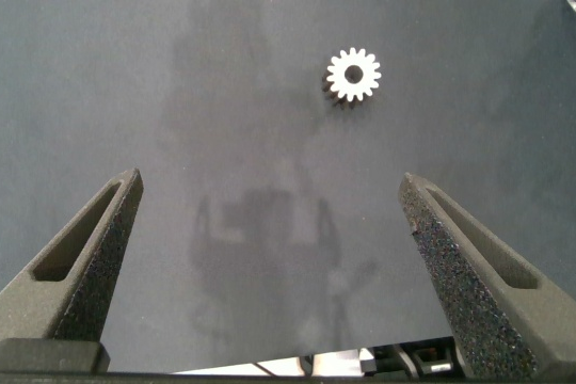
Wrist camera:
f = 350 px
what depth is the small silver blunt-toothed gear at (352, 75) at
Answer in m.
0.287 m
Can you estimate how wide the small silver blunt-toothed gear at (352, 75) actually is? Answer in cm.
4.4 cm
